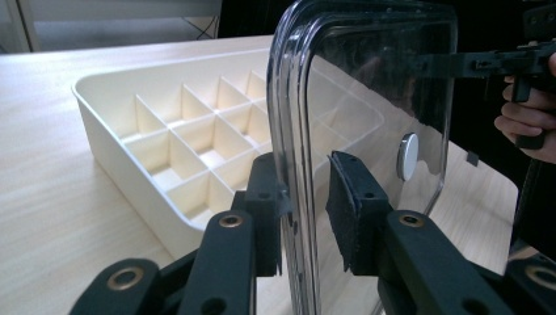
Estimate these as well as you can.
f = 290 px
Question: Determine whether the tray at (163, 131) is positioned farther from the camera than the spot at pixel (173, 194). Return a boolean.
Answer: True

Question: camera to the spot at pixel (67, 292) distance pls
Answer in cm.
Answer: 19.7

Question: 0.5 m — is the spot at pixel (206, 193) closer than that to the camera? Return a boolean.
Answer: True

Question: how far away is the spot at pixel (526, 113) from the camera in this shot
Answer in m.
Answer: 0.310

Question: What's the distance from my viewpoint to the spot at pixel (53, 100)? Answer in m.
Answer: 0.324

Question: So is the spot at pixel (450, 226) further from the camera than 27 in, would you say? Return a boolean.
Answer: False

